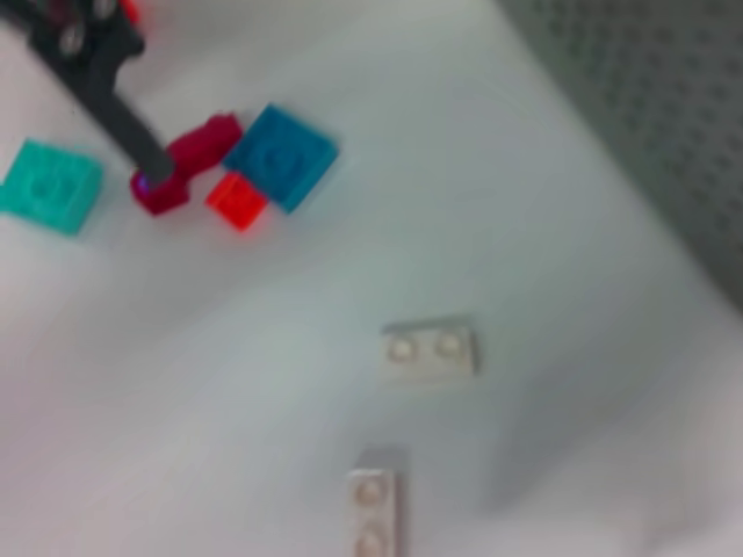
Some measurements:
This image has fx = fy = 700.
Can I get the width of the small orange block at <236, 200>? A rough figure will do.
Just about 19 millimeters.
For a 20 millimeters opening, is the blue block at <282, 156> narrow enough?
No.
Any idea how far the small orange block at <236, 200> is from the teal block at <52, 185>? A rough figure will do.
Estimated: 74 millimeters.
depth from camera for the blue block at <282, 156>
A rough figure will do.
265 millimeters or so.
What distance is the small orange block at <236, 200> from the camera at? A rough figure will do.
Close to 261 millimeters.
